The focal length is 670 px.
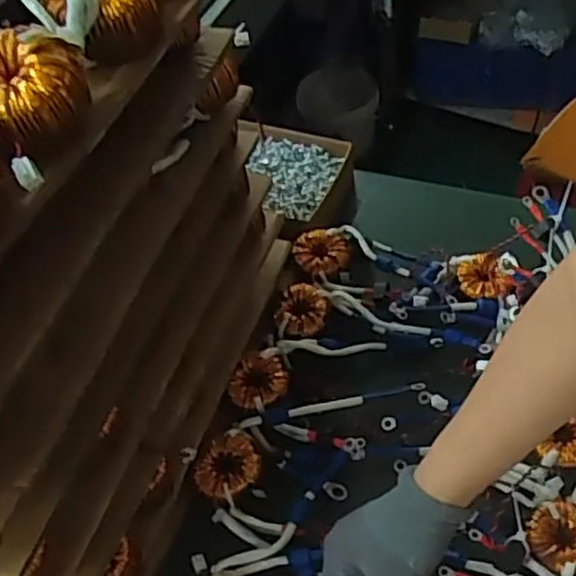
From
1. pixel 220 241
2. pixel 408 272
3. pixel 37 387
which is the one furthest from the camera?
pixel 408 272

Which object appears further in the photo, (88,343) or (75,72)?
(88,343)

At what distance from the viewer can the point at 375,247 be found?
72.9 centimetres

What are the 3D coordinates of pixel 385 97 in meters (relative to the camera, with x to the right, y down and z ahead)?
(0.280, -0.533, 1.905)

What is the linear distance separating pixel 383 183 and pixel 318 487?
15.41 inches

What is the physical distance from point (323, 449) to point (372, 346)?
0.385 ft

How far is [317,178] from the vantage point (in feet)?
2.53

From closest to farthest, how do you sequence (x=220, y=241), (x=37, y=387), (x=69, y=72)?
1. (x=69, y=72)
2. (x=37, y=387)
3. (x=220, y=241)

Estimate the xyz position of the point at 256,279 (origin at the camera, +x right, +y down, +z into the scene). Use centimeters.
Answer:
(-2.8, -0.7, 64.4)

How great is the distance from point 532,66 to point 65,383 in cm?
172.2

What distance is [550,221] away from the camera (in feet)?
2.18

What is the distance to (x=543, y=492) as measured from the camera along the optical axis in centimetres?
52.0

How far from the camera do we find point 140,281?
0.44 meters

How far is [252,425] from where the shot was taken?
1.940 ft

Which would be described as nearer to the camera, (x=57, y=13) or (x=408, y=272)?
(x=57, y=13)

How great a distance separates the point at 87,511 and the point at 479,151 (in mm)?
1695

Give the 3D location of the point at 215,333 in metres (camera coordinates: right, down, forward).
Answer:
(-0.060, 0.040, 0.575)

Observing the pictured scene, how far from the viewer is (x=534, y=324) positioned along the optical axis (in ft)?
1.26

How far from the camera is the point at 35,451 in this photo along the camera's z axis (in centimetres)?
37.3

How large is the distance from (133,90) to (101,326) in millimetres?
139

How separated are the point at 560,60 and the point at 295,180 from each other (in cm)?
132.5

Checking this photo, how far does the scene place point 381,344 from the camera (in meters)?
0.64

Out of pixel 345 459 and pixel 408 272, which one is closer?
pixel 345 459
